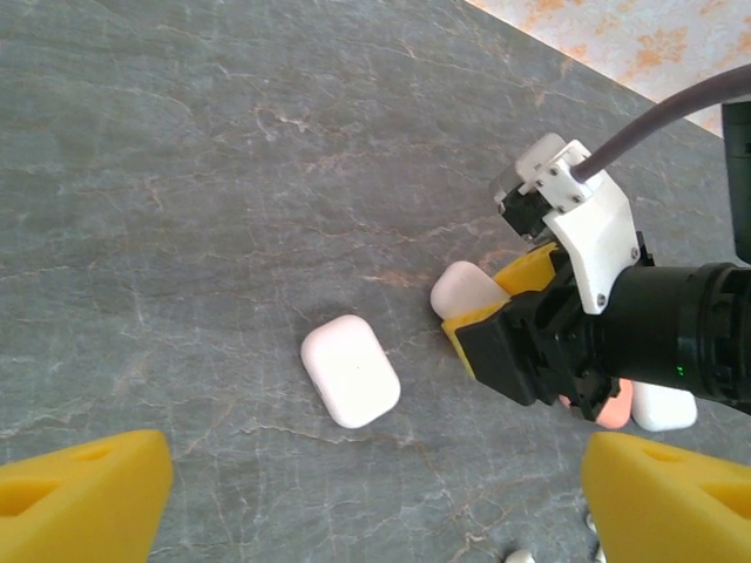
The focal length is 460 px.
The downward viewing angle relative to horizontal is 59°.
